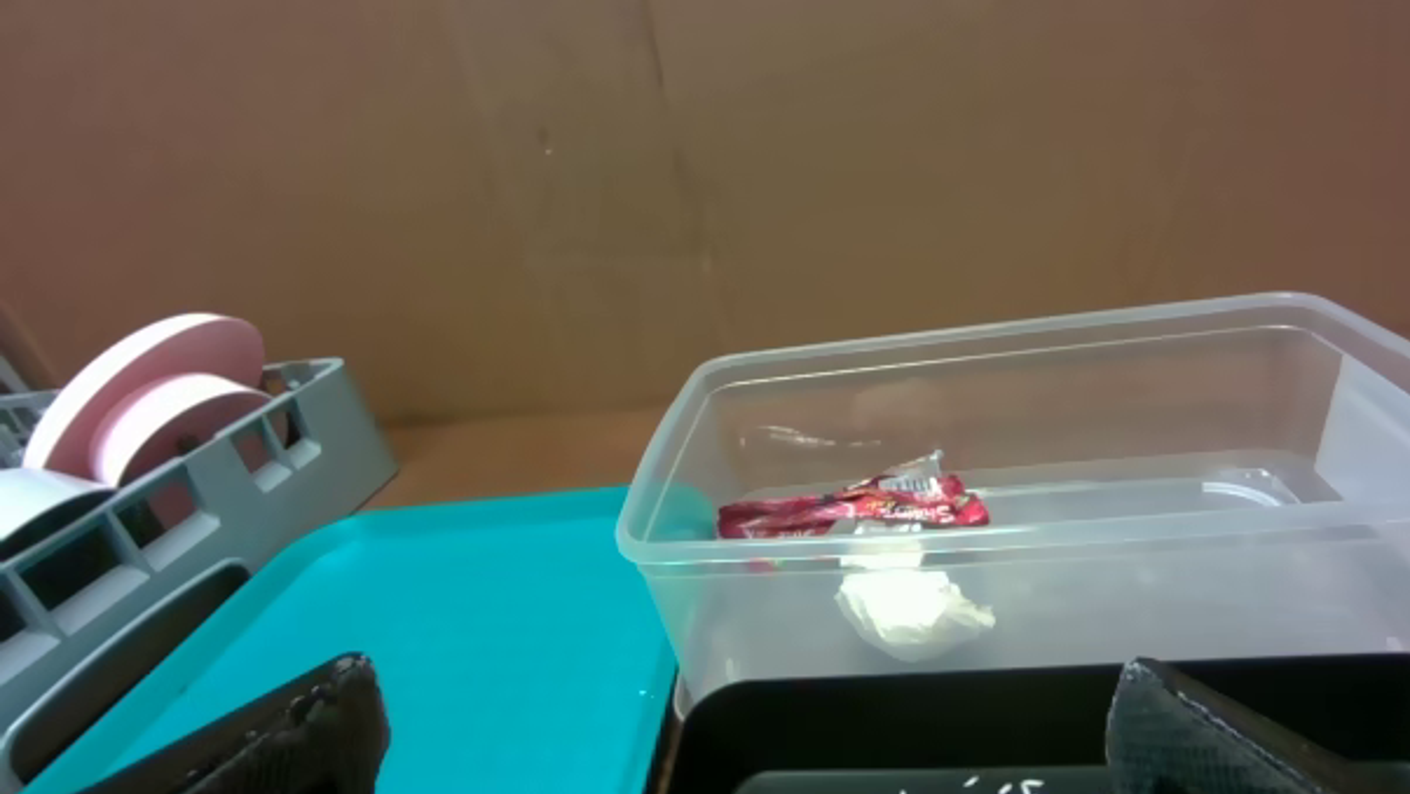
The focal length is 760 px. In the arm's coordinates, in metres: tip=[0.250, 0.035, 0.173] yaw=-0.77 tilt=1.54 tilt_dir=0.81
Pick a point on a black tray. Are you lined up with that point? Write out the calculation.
Black tray: at (928, 729)
Spot straight below the gripper: below the picture
Offset right in the picture ≈ 0.040 m
Offset up in the picture ≈ 0.134 m
Picture right, in the arm's axes = (cos(yaw), sin(yaw)) = (cos(-0.77), sin(-0.77)) = (0.718, -0.696)
Picture up, in the arm's axes = (-sin(yaw), cos(yaw)) = (0.696, 0.718)
Move = offset right × picture right + offset up × picture up = 0.040 × (0.718, -0.696) + 0.134 × (0.696, 0.718) = (0.122, 0.068) m
New position = tip + move = (0.250, 0.035) + (0.122, 0.068) = (0.372, 0.103) m
Distance to move = √(0.122² + 0.068²) = 0.140 m
Lined up (within 0.02 m)? 0.140 ≥ 0.02, so no
